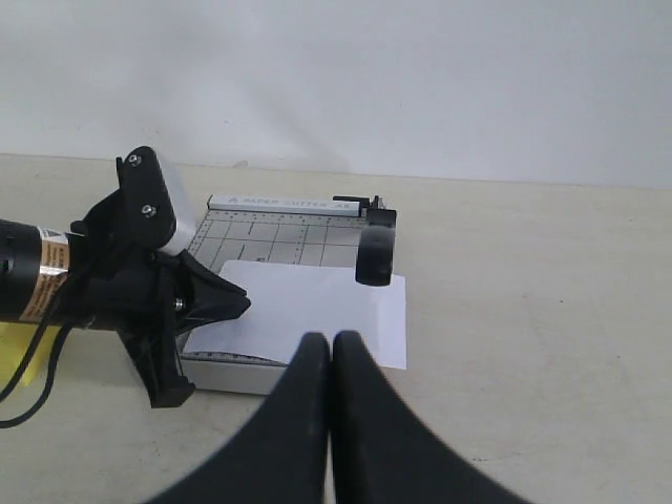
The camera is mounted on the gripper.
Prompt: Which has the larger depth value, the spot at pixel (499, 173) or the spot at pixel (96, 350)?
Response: Farther: the spot at pixel (499, 173)

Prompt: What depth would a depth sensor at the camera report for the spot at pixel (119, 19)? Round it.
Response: I'd say 0.62 meters.

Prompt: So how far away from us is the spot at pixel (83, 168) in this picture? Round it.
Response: I'd say 0.72 meters.

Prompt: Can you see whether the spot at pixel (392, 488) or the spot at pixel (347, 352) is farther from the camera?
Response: The farther one is the spot at pixel (347, 352).

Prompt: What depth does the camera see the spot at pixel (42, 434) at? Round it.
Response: Looks like 0.39 meters.

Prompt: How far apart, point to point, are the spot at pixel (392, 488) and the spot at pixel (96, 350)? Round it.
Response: The distance is about 0.45 meters.

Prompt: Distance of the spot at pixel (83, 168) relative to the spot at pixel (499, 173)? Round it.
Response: My estimate is 0.56 meters.

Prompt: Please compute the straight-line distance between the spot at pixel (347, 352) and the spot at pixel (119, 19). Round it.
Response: I get 0.64 meters.

